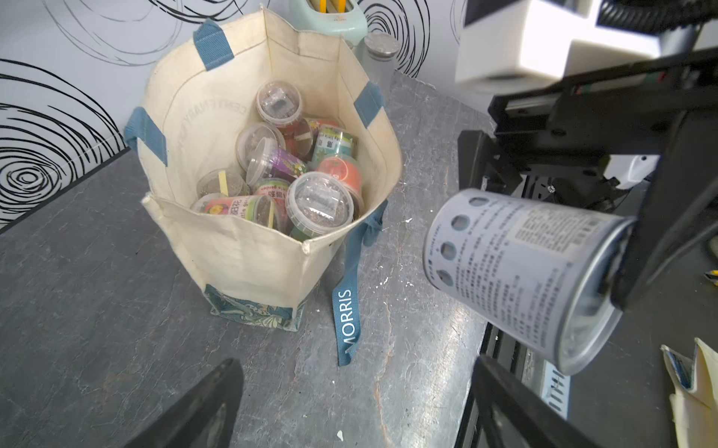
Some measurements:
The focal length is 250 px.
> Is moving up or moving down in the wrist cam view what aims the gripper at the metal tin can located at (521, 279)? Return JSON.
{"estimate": "up"}
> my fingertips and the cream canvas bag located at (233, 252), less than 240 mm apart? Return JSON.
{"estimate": true}
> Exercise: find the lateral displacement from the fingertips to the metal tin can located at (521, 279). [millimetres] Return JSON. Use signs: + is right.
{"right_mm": 76}
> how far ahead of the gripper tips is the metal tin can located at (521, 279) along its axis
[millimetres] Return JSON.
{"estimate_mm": 30}
